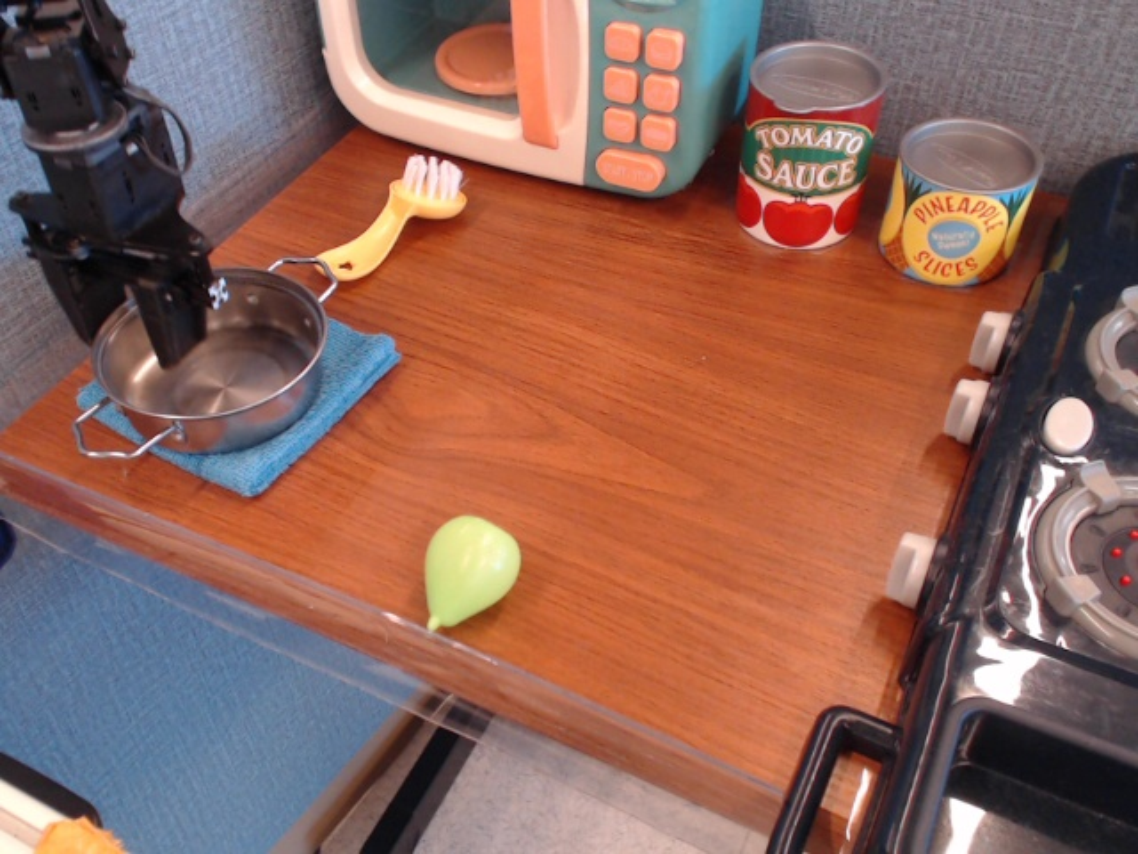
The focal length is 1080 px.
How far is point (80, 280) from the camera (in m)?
0.48
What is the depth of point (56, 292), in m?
0.48
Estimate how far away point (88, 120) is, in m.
0.42
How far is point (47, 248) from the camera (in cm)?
46.7
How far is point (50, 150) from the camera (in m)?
0.41
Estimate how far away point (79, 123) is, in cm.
41.7
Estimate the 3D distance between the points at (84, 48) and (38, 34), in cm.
1.8
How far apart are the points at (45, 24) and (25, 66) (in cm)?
2.4
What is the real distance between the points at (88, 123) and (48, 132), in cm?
1.5
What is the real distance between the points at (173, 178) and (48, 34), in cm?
7.8
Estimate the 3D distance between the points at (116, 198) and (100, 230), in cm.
1.5
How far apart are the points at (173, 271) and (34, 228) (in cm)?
7.7
